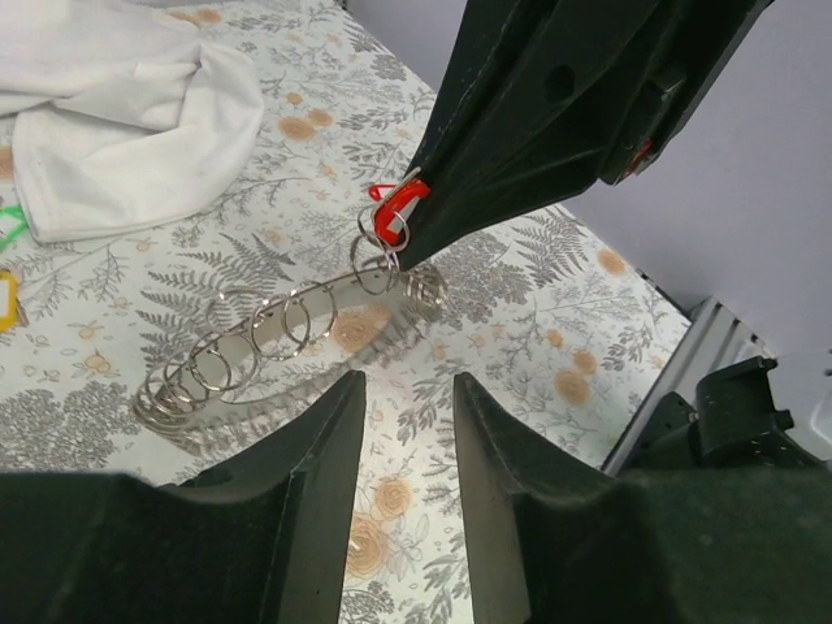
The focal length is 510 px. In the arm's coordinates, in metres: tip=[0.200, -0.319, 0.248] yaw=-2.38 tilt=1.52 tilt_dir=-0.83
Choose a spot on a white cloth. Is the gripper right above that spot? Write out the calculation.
White cloth: at (139, 113)
Where the gripper would land: (275, 550)
Gap right in the image ≈ -0.182 m
Gap up in the image ≈ 0.344 m
Image right, in the arm's axes = (cos(yaw), sin(yaw)) = (cos(-2.38), sin(-2.38)) = (-0.724, -0.690)
Image up, in the arm's axes = (-sin(yaw), cos(yaw)) = (0.690, -0.724)
Move = gap right * image right + gap up * image up = -0.182 * (-0.724, -0.690) + 0.344 * (0.690, -0.724) = (0.369, -0.123) m
Target = tip + move = (0.200, -0.319) + (0.369, -0.123) = (0.569, -0.442) m
Distance to move = sqrt(0.369^2 + (-0.123)^2) = 0.389 m
Lined up (within 0.02 m)? 0.389 >= 0.02, so no
